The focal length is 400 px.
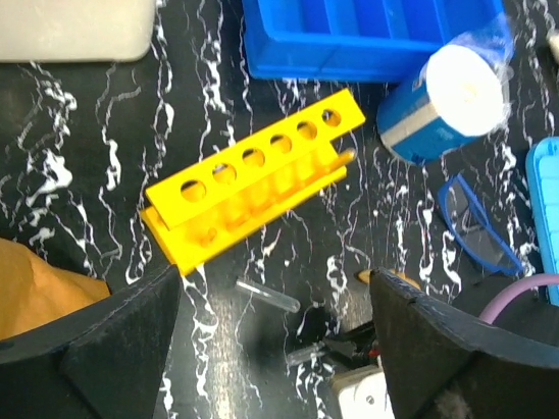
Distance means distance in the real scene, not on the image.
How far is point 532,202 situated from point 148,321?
639 mm

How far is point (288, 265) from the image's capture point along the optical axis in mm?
450

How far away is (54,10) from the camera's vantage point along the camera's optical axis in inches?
13.27

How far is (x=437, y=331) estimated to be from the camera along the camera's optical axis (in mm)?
85

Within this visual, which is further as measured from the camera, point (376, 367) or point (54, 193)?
point (54, 193)

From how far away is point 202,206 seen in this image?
34.0 cm

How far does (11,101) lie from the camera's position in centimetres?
39.3

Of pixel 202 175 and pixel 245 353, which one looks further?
pixel 245 353

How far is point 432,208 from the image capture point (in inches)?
21.01

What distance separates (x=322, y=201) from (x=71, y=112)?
0.290 metres

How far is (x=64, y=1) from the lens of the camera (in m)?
0.328

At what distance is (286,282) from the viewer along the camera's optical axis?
0.444 m

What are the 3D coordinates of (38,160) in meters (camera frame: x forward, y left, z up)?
(0.388, 0.237, 0.048)

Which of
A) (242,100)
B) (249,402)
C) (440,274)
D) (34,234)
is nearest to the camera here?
(34,234)

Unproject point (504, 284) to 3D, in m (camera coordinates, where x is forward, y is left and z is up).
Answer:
(0.257, -0.147, -0.049)

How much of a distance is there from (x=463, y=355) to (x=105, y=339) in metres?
0.073

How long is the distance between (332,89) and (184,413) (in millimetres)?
416

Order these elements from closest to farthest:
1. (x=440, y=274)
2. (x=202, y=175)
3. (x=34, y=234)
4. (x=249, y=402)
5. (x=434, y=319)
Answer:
(x=434, y=319), (x=202, y=175), (x=34, y=234), (x=249, y=402), (x=440, y=274)

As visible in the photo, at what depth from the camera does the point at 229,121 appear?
0.464m

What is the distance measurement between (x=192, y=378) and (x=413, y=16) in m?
0.551

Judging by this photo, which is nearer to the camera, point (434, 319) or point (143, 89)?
point (434, 319)

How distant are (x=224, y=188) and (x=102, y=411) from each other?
0.898 feet

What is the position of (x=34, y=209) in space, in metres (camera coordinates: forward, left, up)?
(0.378, 0.235, 0.000)
